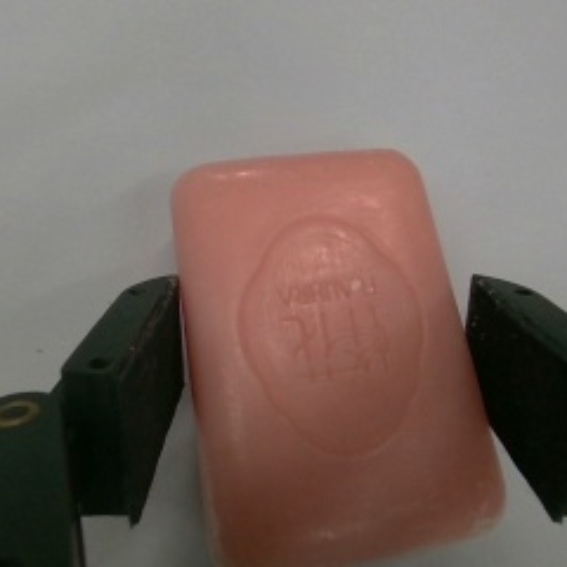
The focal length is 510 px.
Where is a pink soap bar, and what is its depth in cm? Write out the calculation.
Position in the image: (350, 466)
Endpoints: (190, 373), (464, 341)
Size in pixels = √((464 - 190)² + (373 - 341)²) = 276 px
True size ≈ 4.6 cm
Distance from the camera = focal length × true size / size in pixels = 510 × 4.6 / 276 = 8.5 cm
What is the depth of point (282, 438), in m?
0.079
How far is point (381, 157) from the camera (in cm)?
9.2
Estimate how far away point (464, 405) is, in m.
0.083
